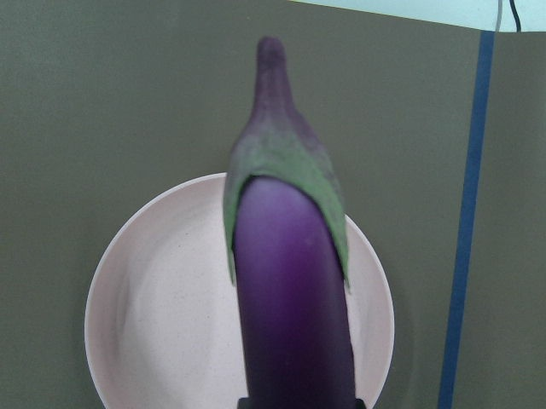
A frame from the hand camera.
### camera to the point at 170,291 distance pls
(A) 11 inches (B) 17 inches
A

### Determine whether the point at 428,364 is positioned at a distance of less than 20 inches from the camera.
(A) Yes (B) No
A

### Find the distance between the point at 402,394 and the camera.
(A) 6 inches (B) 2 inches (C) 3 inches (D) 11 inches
D

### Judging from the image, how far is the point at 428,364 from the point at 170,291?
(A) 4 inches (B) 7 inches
B

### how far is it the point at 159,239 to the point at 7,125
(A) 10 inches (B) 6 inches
B

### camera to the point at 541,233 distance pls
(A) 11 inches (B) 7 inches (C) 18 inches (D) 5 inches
A

